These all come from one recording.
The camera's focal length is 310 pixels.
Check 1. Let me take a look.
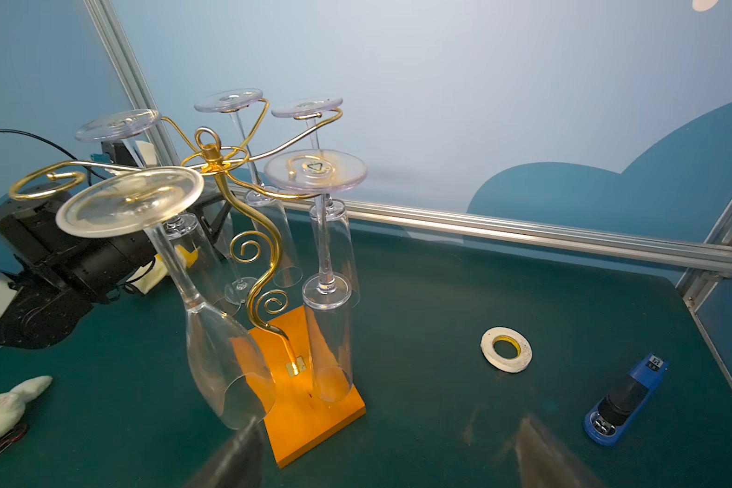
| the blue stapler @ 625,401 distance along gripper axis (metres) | 0.190 |
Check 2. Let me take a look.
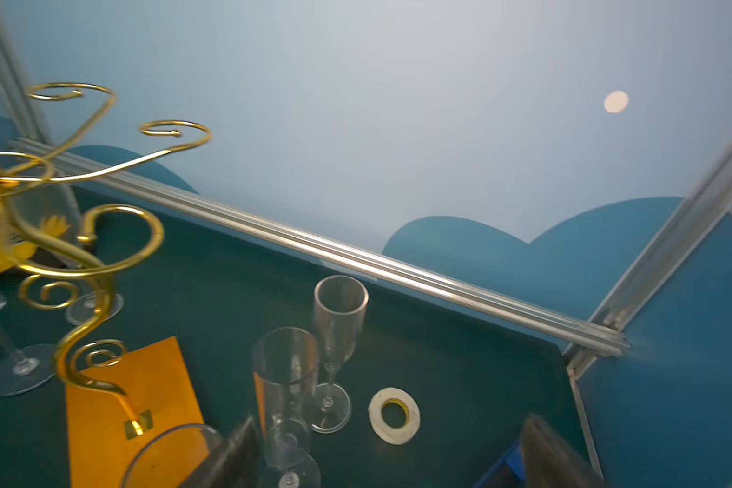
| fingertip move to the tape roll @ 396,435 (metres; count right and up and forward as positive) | [0.021, -0.306, 0.213] |
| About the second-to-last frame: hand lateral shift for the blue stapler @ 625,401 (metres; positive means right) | 0.286 |
